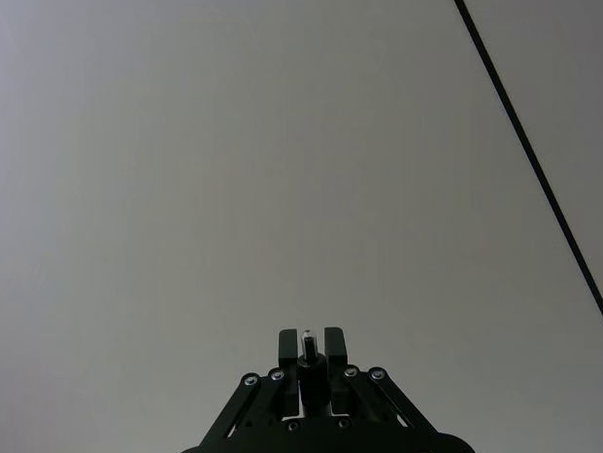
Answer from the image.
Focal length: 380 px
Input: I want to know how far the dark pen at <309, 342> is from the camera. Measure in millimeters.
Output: 162
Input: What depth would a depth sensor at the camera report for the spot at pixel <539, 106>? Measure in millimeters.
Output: 215
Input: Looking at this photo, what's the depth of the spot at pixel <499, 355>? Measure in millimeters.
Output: 288
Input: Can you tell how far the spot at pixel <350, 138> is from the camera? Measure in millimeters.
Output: 257
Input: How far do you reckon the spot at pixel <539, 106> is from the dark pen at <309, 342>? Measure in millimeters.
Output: 184
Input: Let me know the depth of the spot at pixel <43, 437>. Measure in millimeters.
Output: 592
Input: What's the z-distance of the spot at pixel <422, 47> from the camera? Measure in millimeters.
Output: 221
